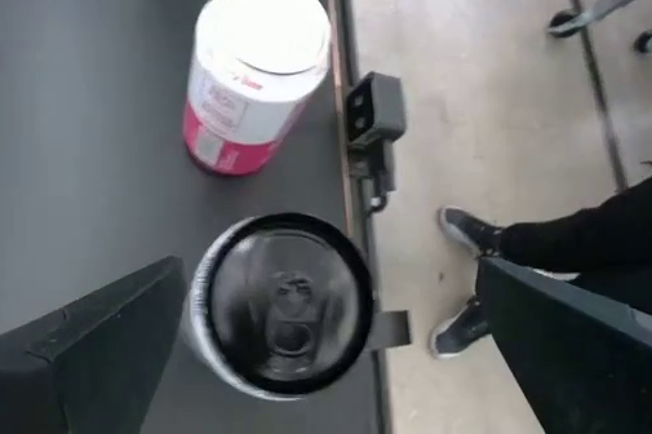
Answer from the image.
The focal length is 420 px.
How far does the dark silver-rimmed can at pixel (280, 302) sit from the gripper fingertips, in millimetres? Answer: 17 mm
